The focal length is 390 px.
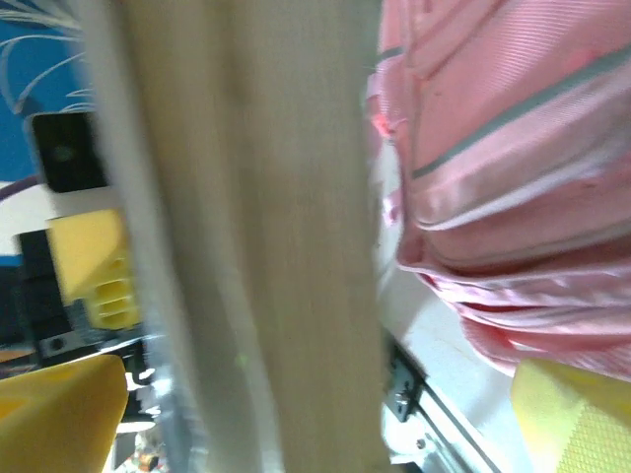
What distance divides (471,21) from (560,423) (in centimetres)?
31.8

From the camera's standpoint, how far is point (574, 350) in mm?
209

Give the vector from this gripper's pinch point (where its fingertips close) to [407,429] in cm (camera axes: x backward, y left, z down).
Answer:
(-35.7, -10.9, 19.2)

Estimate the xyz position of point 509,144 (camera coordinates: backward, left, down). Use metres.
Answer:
(-0.228, -0.116, -0.055)

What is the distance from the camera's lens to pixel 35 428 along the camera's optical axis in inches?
2.60

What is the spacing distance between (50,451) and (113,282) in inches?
3.46

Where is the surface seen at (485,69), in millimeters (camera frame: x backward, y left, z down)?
(-286, -128, -124)

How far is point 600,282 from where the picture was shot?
0.178 metres

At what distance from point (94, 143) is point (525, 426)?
0.226 m

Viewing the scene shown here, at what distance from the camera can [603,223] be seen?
0.587ft

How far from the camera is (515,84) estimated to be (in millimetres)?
251

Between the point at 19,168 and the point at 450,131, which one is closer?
the point at 450,131

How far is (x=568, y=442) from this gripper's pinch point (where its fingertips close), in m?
0.052

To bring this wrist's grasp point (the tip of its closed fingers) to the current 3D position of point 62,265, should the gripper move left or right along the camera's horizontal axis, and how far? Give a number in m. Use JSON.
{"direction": "left", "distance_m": 0.095}

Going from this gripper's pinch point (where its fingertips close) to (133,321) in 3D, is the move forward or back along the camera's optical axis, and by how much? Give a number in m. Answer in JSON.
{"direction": "forward", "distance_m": 0.087}

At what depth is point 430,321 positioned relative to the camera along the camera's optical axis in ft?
1.380

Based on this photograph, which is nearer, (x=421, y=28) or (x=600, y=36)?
(x=600, y=36)

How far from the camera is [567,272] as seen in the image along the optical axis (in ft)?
0.596

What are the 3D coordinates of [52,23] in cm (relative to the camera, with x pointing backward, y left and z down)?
(-54.9, 37.3, -30.5)

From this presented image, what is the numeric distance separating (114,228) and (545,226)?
0.210 meters

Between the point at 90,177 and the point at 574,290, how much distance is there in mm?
256

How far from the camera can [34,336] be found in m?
0.186

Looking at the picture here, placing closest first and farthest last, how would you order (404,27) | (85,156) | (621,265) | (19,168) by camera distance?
(621,265) < (85,156) < (404,27) < (19,168)

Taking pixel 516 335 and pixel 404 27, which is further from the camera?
pixel 404 27

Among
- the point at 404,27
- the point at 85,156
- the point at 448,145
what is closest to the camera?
the point at 85,156

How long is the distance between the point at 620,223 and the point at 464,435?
10.81 inches

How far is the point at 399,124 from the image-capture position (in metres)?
0.407
